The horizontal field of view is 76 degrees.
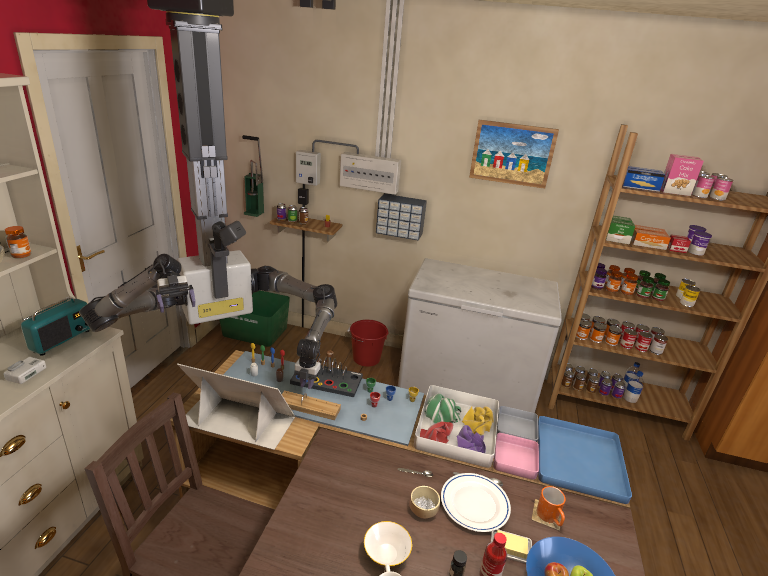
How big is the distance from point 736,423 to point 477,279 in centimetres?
170.9

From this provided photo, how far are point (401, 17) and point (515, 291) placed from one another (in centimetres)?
177.1

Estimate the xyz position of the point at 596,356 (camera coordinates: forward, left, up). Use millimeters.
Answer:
(3508, -1515, -488)

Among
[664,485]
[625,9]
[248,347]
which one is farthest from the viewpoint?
[248,347]

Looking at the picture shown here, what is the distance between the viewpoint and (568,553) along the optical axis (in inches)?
61.44

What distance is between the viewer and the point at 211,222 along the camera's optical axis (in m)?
2.155

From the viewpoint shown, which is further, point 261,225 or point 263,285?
point 261,225

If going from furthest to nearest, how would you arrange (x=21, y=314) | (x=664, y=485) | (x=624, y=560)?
(x=664, y=485), (x=21, y=314), (x=624, y=560)

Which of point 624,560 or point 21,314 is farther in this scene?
point 21,314

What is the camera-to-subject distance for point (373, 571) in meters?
1.496

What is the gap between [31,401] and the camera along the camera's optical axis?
1889 millimetres

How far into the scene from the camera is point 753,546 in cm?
255.3

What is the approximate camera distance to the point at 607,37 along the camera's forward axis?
2689 mm

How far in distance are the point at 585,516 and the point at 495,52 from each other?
8.033 ft

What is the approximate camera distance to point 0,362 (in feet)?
6.609

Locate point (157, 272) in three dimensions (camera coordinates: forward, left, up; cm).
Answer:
(178.8, 82.3, 5.6)

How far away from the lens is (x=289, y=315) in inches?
159.32

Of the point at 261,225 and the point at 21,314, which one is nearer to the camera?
the point at 21,314

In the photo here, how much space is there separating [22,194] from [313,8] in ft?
6.416

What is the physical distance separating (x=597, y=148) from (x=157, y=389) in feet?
10.377

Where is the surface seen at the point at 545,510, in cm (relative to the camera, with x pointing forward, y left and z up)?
(167.6, -55.0, -75.8)

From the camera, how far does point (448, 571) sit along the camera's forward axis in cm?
151.5

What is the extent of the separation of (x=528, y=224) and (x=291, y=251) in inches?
69.33
